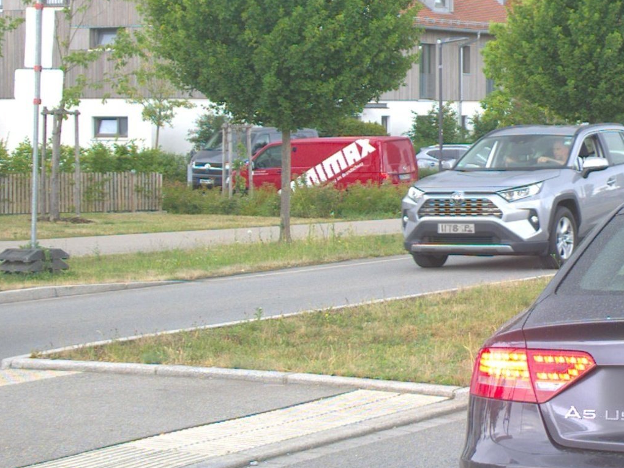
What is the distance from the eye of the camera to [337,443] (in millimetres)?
10571

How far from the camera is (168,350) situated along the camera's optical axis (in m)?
14.4

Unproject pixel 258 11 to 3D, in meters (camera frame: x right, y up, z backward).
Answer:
(-0.83, 3.43, -32.48)

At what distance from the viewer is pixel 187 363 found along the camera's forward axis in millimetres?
13394

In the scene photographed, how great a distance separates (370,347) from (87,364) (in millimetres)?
1910

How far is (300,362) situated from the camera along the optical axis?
1368cm

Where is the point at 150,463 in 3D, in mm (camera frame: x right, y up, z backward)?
(-757, -1072, -9952)

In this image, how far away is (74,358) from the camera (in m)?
13.9

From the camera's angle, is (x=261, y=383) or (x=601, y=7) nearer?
(x=261, y=383)

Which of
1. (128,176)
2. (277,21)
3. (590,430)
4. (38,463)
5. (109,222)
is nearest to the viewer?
(590,430)

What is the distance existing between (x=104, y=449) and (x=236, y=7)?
22525 millimetres

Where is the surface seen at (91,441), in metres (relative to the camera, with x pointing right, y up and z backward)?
(-1.10, -1.04, -10.59)

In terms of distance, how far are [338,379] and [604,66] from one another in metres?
30.9

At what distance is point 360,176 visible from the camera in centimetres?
5218

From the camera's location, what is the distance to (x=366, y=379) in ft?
41.2

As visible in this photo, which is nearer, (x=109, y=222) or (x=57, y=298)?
(x=57, y=298)

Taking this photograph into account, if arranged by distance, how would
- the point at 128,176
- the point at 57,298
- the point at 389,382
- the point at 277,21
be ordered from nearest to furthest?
1. the point at 389,382
2. the point at 57,298
3. the point at 277,21
4. the point at 128,176

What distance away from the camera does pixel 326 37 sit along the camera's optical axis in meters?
31.8

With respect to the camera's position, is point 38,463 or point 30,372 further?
point 30,372

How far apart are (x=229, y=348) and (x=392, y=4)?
61.4 ft

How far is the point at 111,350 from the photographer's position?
1428 centimetres

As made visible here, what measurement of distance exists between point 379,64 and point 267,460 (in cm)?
2278

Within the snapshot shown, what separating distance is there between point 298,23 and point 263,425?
21168 mm
